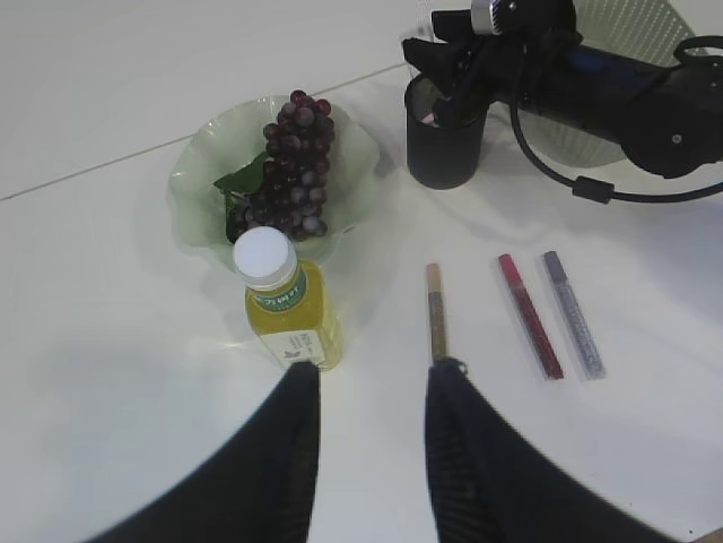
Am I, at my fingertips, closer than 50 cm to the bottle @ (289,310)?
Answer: Yes.
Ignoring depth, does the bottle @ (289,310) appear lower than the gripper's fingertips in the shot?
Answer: No.
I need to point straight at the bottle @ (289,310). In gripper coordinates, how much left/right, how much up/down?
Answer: 5.7 cm to the left, 11.2 cm down.
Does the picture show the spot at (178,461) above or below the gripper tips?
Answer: Below.
